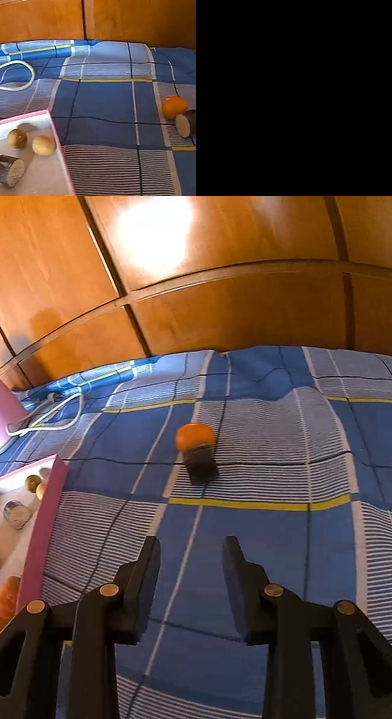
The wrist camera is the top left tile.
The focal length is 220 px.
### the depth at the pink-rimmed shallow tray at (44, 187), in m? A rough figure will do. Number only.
0.21

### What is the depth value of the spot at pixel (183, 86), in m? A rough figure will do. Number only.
0.37

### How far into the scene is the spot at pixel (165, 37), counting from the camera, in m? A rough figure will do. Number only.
0.50

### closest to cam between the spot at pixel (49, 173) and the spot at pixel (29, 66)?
spot at pixel (49, 173)

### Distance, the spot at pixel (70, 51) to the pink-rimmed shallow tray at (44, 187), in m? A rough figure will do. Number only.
0.36

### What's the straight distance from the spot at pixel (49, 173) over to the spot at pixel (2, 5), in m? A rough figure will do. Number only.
0.43

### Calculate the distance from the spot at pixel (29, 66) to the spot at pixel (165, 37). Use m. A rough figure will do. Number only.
0.32

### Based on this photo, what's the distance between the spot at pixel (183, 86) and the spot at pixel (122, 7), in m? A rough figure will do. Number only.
0.23

